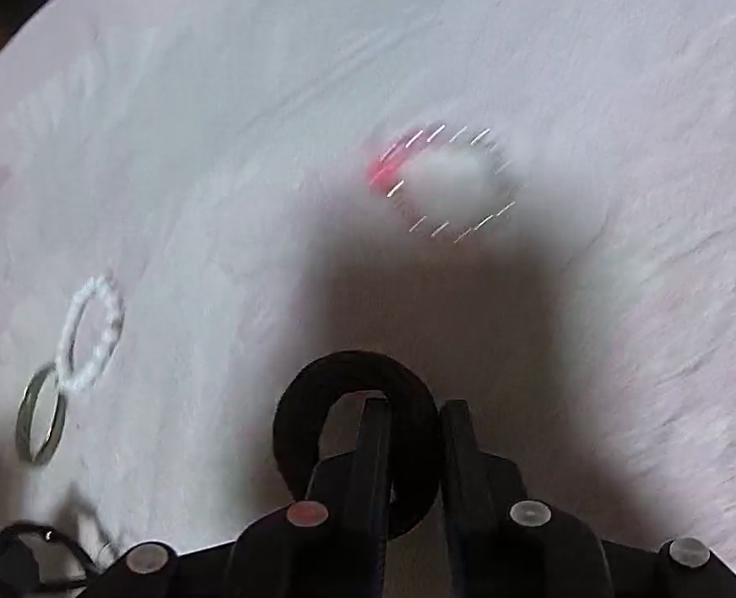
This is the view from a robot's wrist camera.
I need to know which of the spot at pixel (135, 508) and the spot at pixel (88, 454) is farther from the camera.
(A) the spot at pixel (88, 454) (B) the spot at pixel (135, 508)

A

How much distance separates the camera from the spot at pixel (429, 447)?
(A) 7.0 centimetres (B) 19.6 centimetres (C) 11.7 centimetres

C

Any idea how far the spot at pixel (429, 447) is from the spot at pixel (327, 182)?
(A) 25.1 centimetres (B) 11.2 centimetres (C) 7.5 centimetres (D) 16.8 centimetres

B

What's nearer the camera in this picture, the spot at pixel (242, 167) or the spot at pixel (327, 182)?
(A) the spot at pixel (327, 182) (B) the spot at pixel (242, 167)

A

